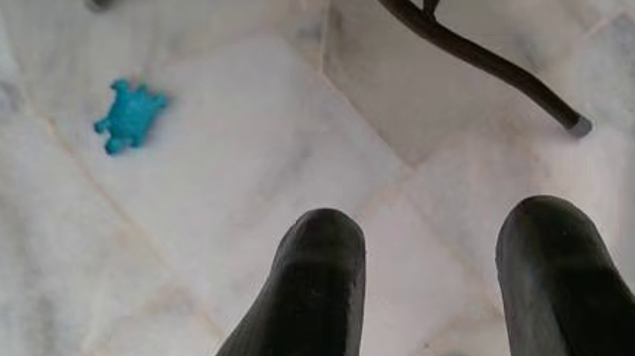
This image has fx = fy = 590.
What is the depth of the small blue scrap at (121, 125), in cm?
69.1
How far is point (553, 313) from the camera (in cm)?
7.2
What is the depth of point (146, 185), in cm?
66.5
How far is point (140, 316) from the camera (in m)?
0.638
